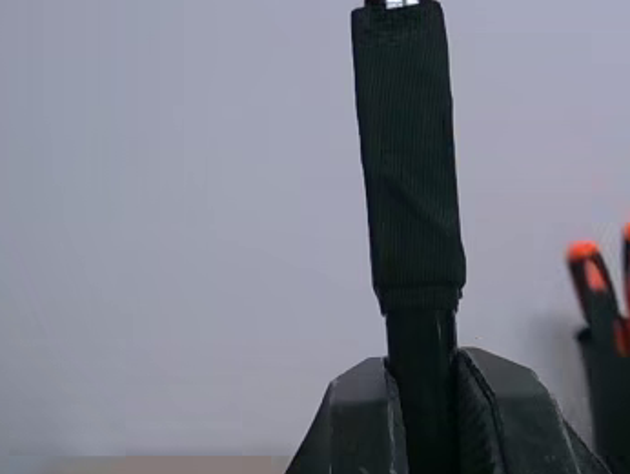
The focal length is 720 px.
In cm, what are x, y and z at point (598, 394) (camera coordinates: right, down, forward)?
(17.4, 9.6, 42.5)

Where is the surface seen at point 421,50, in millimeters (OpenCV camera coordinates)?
(14, -25, 98)

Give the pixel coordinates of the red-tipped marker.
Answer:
(410, 166)

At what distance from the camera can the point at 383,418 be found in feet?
0.26

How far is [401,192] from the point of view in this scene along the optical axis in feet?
0.31

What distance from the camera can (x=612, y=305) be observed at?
1.385ft

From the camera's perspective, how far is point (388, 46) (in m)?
0.10

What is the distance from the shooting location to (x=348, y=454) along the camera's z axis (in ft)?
0.23

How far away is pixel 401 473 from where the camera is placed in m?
0.07

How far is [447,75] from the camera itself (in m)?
0.10

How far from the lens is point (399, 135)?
96 millimetres
